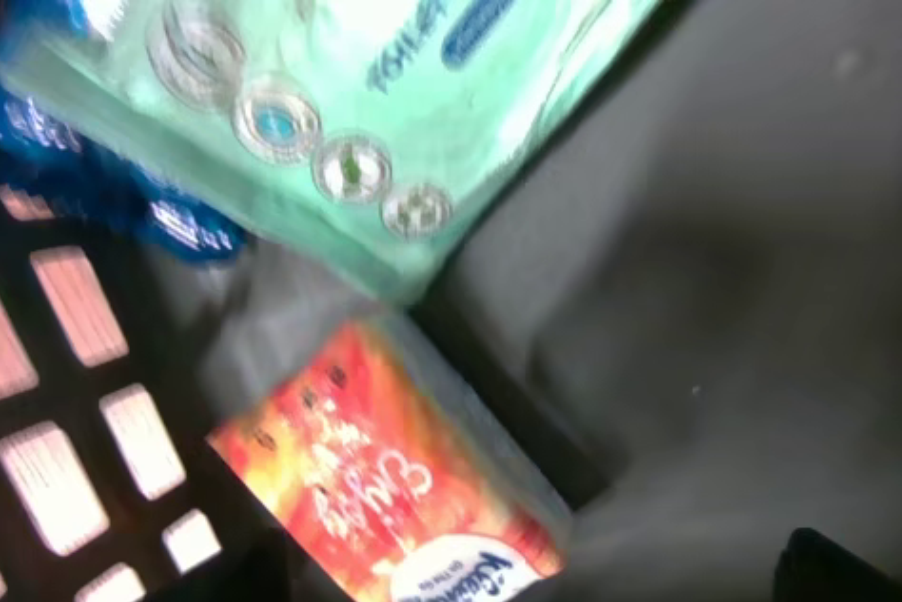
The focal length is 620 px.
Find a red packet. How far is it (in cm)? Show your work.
Position in the image: (375, 456)
Opposite edges: (316, 560), (488, 416)
Span in pixels = √((488 − 316)² + (560 − 416)²) = 224 px
Real span ≈ 5.4 cm
Depth = focal length × real span ÷ span in pixels = 620 × 5.4 ÷ 224 = 14.9 cm
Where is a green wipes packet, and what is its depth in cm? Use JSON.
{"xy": [235, 86], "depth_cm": 12.4}
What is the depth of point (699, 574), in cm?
16.4
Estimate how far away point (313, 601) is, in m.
0.176
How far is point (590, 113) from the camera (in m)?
0.140
